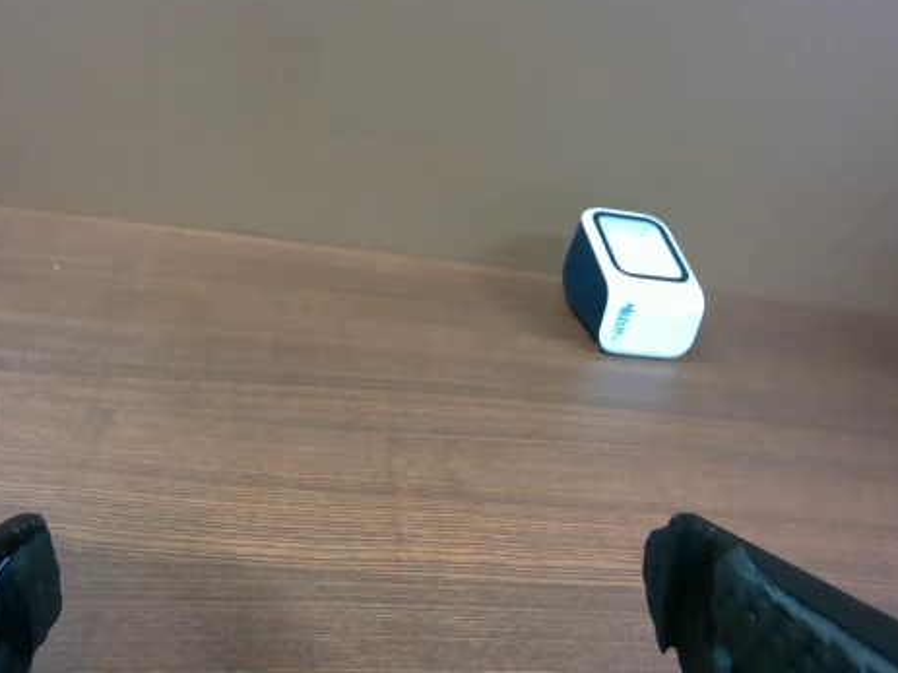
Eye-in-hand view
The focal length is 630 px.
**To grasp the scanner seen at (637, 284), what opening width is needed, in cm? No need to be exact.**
About 12 cm.

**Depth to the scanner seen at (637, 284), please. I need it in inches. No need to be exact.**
About 20 in.

